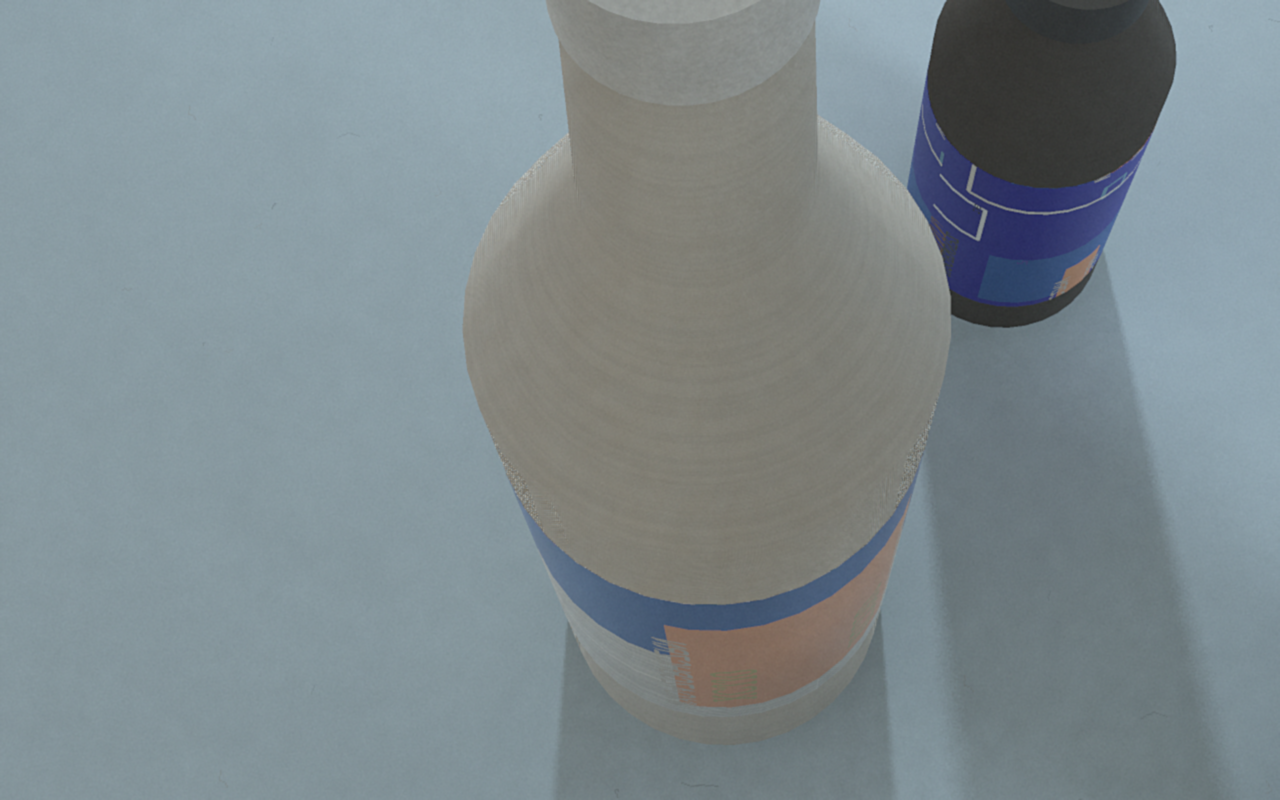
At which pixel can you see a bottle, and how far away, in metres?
[709, 363], 0.260 metres

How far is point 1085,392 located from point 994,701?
0.270 feet

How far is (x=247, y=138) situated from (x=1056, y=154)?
0.751 feet

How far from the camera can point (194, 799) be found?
46.9 cm

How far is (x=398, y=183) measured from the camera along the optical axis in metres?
0.52

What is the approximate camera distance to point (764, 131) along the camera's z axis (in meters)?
0.22

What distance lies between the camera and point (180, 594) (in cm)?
48.6

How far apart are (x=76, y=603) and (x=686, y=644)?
198 mm

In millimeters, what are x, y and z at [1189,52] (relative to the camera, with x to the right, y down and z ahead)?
(146, -93, 518)

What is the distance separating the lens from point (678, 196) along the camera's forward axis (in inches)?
8.92

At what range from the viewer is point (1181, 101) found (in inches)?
20.23

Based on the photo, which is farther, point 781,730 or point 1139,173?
point 1139,173

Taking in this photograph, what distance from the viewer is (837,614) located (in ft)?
1.20

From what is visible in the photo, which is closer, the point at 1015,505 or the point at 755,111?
the point at 755,111

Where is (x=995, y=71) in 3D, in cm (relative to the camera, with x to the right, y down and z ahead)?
(7.2, -6.7, 39.6)

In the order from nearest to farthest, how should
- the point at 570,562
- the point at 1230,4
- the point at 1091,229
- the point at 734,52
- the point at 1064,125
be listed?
1. the point at 734,52
2. the point at 570,562
3. the point at 1064,125
4. the point at 1091,229
5. the point at 1230,4

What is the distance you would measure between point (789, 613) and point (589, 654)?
10.4 cm

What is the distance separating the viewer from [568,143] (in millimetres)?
266
